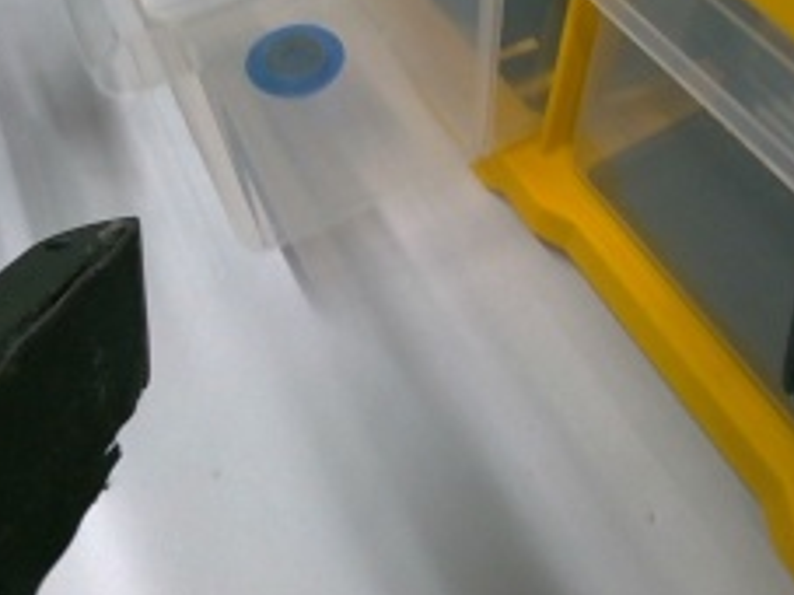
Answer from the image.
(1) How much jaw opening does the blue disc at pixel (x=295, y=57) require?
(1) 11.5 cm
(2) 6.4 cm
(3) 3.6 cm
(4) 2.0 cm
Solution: 4
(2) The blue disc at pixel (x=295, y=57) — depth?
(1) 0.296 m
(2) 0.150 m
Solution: 2
